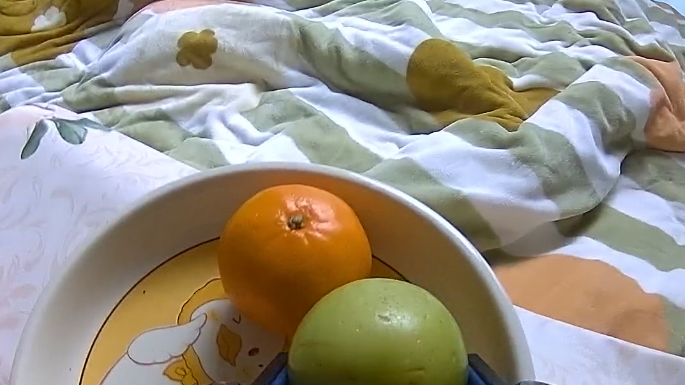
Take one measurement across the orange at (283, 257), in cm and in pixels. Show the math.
Actual size ~ 5.6 cm
Endpoints: (231, 299), (349, 205)
Size in the image = sqrt((349 - 231)**2 + (299 - 205)**2) = 151 px
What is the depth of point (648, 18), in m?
0.73
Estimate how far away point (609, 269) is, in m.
0.40
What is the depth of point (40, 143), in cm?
26.4
